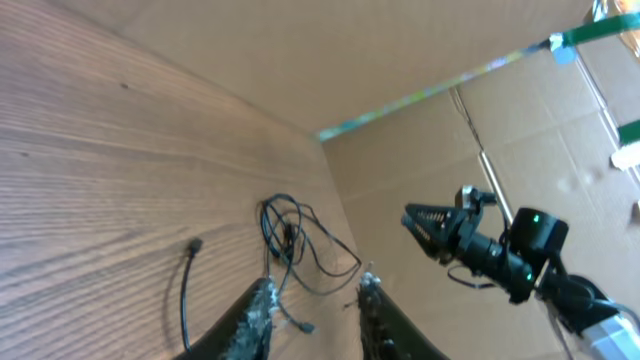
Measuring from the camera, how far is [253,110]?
0.690m

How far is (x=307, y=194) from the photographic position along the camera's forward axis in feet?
2.633

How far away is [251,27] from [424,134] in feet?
2.141

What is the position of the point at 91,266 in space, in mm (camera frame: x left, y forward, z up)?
(198, 277, -74)

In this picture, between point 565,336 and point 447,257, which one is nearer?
point 447,257

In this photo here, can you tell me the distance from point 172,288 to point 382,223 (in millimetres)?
744

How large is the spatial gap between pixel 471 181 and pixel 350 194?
0.358 metres

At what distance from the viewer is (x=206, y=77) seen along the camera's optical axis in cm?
55.3

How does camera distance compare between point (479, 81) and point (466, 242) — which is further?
point (479, 81)

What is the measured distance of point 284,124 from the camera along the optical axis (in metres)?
0.830

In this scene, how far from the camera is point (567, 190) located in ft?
2.759

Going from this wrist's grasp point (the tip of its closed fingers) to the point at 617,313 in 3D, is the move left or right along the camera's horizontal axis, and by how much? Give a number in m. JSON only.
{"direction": "right", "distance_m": 0.373}

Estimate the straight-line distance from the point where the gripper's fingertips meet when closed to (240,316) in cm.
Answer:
3.1

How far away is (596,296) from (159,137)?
595 mm

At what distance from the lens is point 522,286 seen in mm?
460

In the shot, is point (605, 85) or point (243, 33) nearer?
point (243, 33)

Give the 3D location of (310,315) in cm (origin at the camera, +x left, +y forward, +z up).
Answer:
(2.0, 59.2, -24.6)

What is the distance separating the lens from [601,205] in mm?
813

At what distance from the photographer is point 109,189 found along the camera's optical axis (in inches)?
12.54

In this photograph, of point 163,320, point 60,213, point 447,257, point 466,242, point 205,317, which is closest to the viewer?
point 60,213

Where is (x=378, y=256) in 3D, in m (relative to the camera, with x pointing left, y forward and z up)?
(-0.176, 1.000, -0.234)

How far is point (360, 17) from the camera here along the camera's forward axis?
535 millimetres

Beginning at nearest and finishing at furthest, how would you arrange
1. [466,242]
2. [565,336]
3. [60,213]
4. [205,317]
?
[60,213], [205,317], [466,242], [565,336]

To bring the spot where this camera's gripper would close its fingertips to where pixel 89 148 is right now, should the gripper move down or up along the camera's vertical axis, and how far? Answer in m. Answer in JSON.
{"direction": "up", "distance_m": 0.065}

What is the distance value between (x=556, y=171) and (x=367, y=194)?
512mm

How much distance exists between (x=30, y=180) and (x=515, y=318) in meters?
1.033

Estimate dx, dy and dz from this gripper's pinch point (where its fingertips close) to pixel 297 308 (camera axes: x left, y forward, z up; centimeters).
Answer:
(4.0, 46.6, -18.8)
